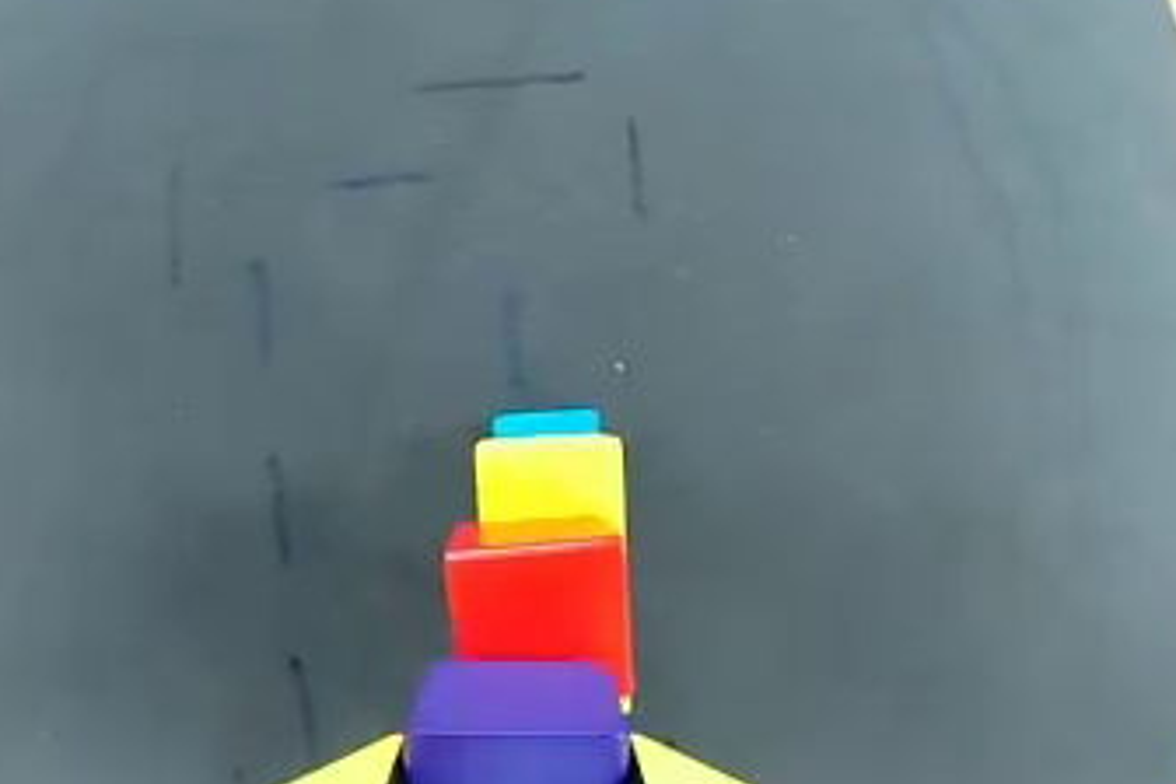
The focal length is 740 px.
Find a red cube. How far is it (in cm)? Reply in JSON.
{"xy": [537, 589], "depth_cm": 12.5}
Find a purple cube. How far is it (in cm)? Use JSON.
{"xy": [516, 757], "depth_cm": 9.2}
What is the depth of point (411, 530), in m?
0.243
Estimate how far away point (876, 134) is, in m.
0.233
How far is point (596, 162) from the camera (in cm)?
23.4
